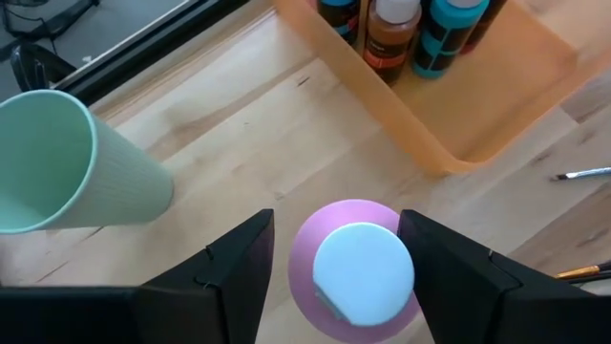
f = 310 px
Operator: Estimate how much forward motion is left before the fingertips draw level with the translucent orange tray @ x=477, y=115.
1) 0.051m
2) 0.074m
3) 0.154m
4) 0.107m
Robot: 3) 0.154m
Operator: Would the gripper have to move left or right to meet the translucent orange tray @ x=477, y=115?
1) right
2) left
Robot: 1) right
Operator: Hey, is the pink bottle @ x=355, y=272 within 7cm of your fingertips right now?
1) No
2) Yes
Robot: 2) Yes
